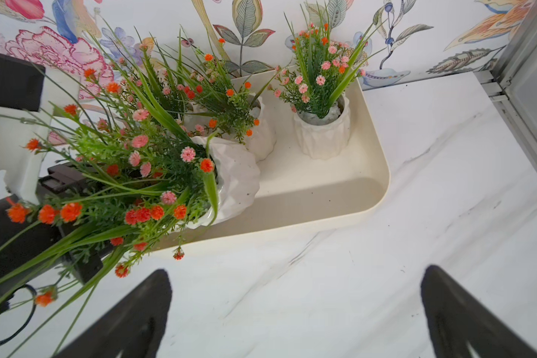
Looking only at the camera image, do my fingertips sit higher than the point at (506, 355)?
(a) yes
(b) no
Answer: (a)
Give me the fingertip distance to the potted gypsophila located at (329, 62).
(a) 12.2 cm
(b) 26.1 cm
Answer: (b)
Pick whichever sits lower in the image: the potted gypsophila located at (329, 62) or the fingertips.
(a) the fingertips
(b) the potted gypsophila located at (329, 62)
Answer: (a)
